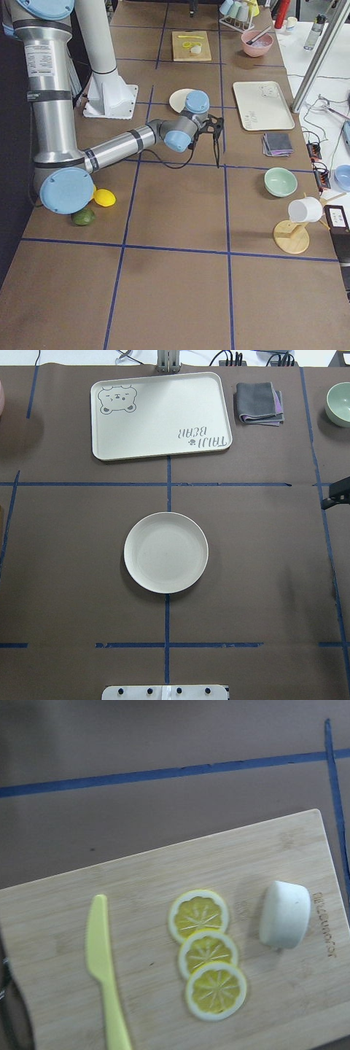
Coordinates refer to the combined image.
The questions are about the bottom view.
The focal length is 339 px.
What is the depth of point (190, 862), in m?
0.339
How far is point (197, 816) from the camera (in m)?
0.354
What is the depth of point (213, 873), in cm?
34.1
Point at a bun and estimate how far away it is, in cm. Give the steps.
Position in the image: (285, 913)
Endpoints: (279, 948), (292, 884)
Span in pixels = sqrt((292 - 279)**2 + (948 - 884)**2) = 65 px
Actual span ~ 6.2 cm
Depth = focal length * actual span / span in pixels = 339 * 6.2 / 65 = 32.3 cm
